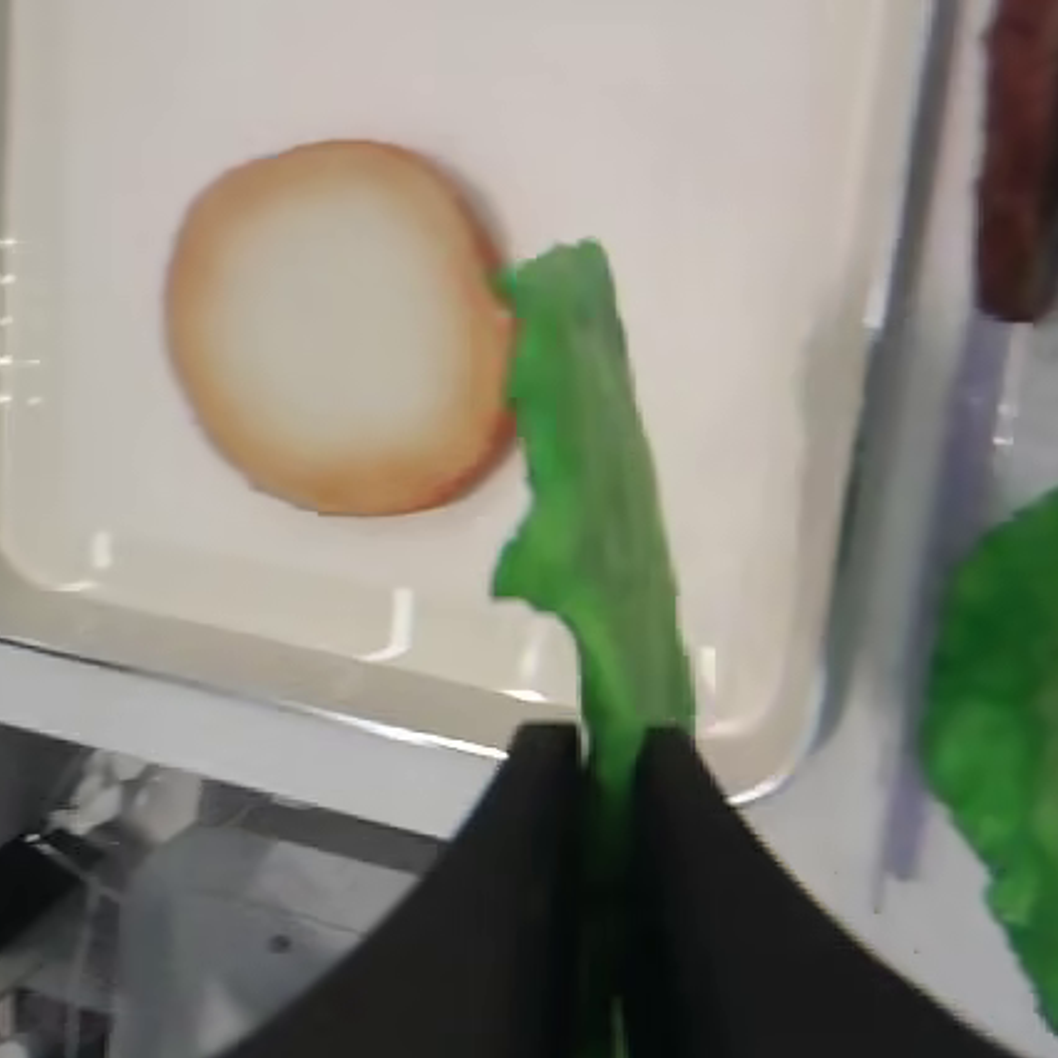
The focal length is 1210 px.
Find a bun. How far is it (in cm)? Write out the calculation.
Position in the image: (339, 329)
Edges: (334, 142), (343, 512)
Span in pixels = √((343 − 334)² + (512 − 142)²) = 370 px
True span ≈ 9.4 cm
Distance from the camera = focal length × true span / span in pixels = 1210 × 9.4 / 370 = 30.7 cm
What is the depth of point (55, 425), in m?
0.353
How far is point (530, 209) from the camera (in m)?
0.314
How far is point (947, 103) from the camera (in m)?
0.292
